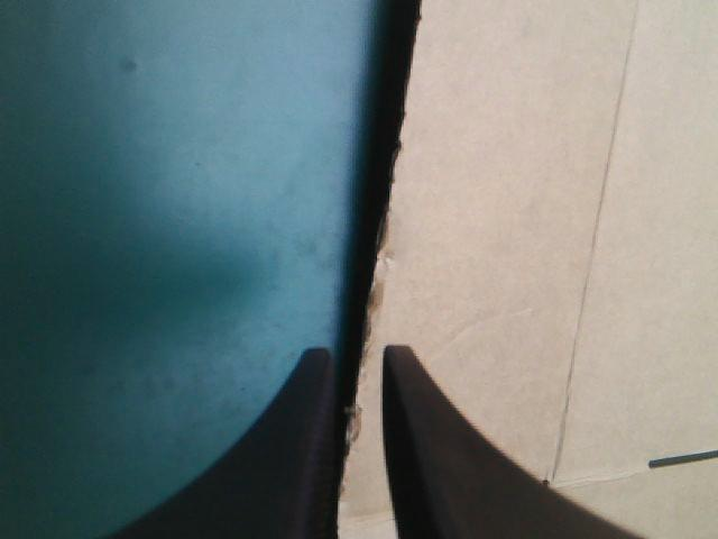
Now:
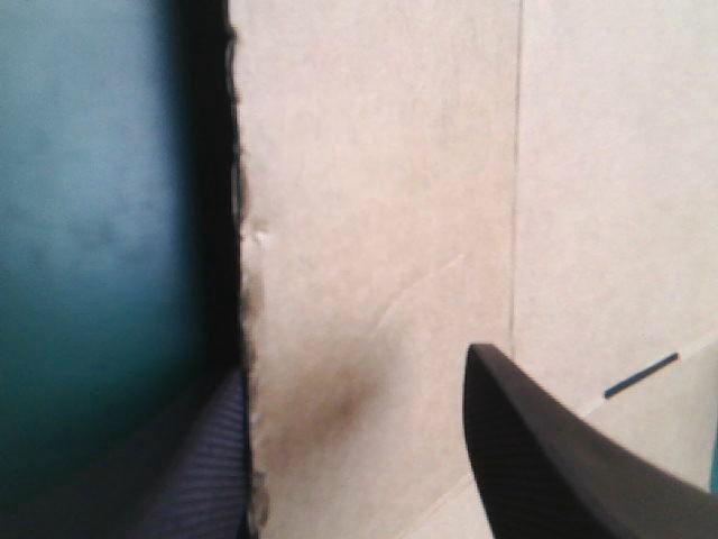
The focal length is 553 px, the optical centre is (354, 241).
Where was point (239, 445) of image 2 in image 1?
on the gripper
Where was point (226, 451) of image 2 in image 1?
on the gripper
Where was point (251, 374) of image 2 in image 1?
[358, 362]
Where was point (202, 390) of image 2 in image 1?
on the gripper
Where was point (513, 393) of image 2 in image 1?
on the gripper
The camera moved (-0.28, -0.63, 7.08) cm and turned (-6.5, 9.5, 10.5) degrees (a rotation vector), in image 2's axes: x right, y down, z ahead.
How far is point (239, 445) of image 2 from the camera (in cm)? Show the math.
Same point in image 1: it moves with the camera, so can't triangulate
Depth by eye ≈ 10.4 cm
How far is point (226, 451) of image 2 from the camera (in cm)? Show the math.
Same point in image 1: it moves with the camera, so can't triangulate
Depth by eye ≈ 9.6 cm
